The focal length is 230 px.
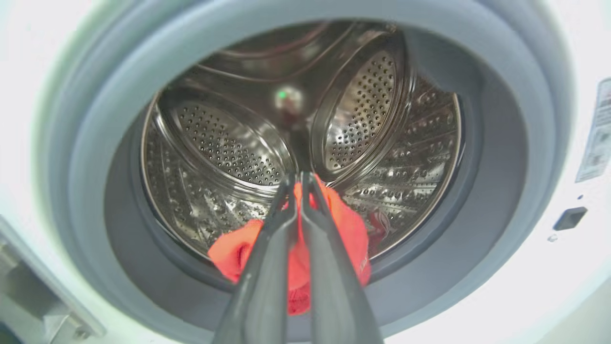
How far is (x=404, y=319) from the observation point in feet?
0.824

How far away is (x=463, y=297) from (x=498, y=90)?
0.206 m

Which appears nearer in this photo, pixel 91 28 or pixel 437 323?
pixel 91 28

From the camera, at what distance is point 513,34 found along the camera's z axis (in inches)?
4.29

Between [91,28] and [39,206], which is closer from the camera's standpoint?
[91,28]

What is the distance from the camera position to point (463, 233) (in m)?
0.244

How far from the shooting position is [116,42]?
3.79 inches

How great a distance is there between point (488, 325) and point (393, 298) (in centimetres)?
11.3

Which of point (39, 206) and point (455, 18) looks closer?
point (455, 18)

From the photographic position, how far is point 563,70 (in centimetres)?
12.2

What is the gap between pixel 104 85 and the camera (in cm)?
9.8

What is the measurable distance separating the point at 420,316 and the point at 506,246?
11.4cm

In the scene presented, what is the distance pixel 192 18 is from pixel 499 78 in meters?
0.151

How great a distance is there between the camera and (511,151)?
17.2 centimetres

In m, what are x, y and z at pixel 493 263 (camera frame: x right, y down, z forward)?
(0.173, 0.090, 0.210)

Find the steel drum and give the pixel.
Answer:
(215, 143)

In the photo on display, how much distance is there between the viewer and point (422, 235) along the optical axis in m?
0.293

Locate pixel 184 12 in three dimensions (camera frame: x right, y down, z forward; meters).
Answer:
(-0.049, -0.062, 0.094)
